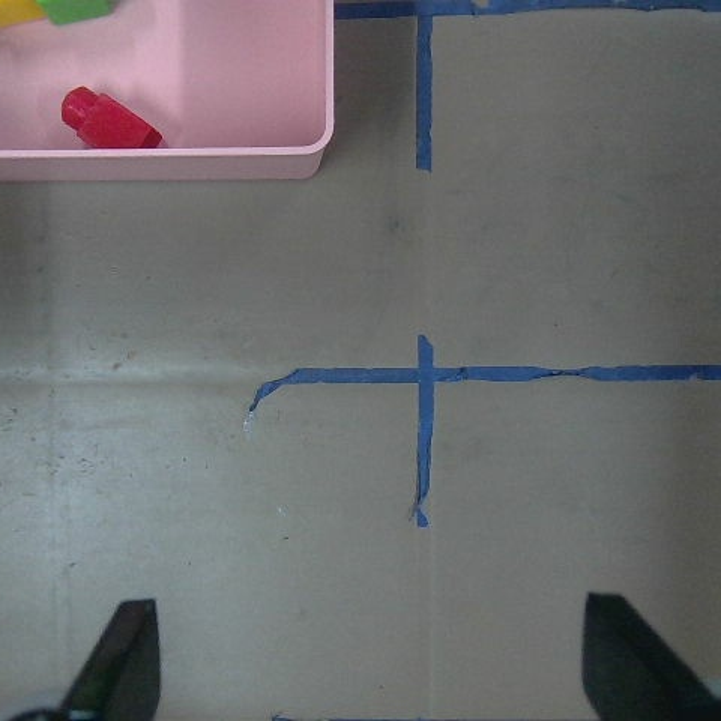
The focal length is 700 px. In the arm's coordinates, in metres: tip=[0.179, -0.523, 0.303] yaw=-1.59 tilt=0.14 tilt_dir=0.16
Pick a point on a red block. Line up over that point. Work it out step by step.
Red block: at (99, 119)
Going straight down, the gripper lands at: (347, 458)
Gap right in the picture ≈ -0.148 m
Gap up in the picture ≈ 0.217 m
Picture right, in the arm's axes = (cos(yaw), sin(yaw)) = (cos(-1.59), sin(-1.59)) = (-0.019, -1.000)
Picture up, in the arm's axes = (-sin(yaw), cos(yaw)) = (1.000, -0.019)
Move = gap right × picture right + gap up × picture up = -0.148 × (-0.019, -1.000) + 0.217 × (1.000, -0.019) = (0.220, 0.144) m
Goal = tip + move = (0.179, -0.523) + (0.220, 0.144) = (0.399, -0.379) m
Length of the move = √(0.220² + 0.144²) = 0.263 m
Lined up already (within 0.02 m)? 0.263 ≥ 0.02, so no
